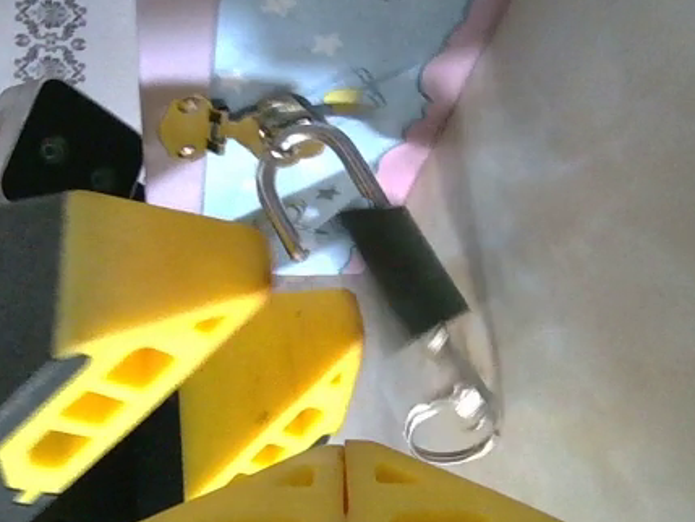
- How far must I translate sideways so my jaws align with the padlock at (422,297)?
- 1.8 centimetres to the right
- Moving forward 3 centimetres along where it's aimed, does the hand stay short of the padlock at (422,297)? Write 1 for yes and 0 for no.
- 1
